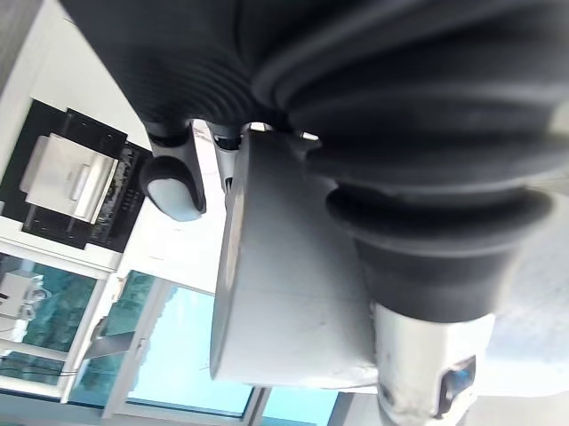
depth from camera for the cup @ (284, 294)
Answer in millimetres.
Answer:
81 mm
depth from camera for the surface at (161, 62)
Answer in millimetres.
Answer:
66 mm
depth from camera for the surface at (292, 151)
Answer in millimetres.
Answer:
89 mm
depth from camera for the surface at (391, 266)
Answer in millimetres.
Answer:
63 mm
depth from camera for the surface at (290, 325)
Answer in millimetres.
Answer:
82 mm
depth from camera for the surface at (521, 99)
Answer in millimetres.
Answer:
47 mm
